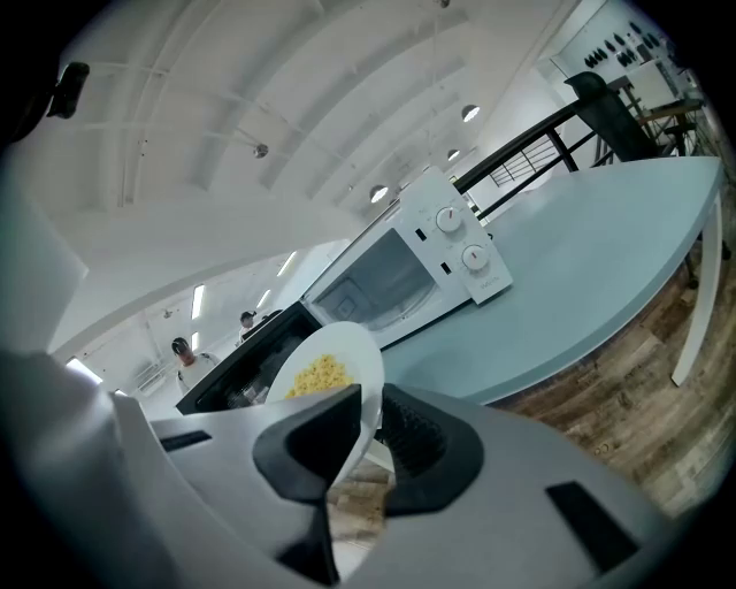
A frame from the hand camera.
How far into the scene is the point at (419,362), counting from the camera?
31.4 cm
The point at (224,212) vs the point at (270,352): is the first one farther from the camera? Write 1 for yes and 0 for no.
1
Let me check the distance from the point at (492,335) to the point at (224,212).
328.8 cm
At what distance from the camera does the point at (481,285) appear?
27.8 cm
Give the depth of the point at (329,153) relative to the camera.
303.5 cm
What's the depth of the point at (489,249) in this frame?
24.9 cm
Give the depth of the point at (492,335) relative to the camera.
23.4 cm
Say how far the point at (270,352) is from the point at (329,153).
421.5 cm
